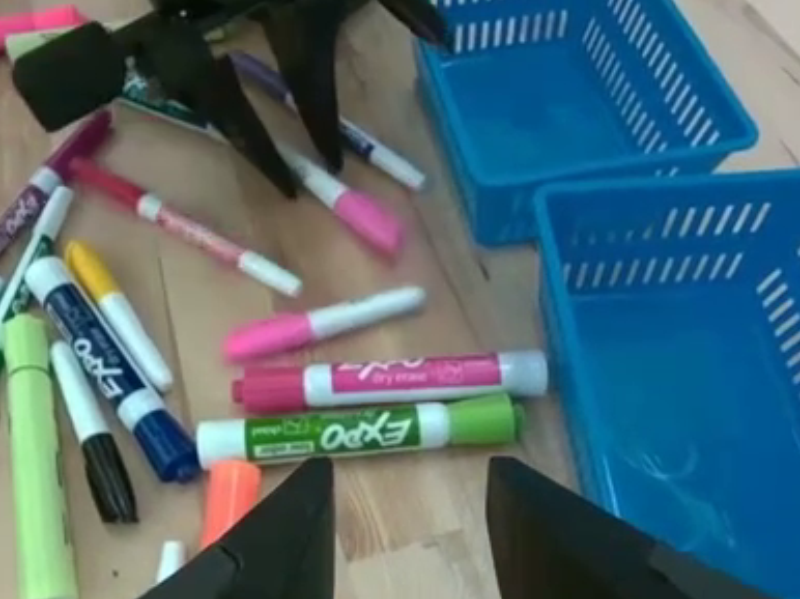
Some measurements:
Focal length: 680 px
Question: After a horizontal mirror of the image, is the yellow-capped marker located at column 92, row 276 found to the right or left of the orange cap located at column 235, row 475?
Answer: right

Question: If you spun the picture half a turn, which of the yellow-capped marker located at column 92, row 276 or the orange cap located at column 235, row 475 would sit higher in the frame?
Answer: the orange cap

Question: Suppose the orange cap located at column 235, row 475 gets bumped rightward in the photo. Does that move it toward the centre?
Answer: yes

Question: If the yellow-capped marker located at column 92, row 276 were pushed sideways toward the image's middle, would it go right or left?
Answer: right

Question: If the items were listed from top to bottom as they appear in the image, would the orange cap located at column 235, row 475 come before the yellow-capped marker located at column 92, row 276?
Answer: no

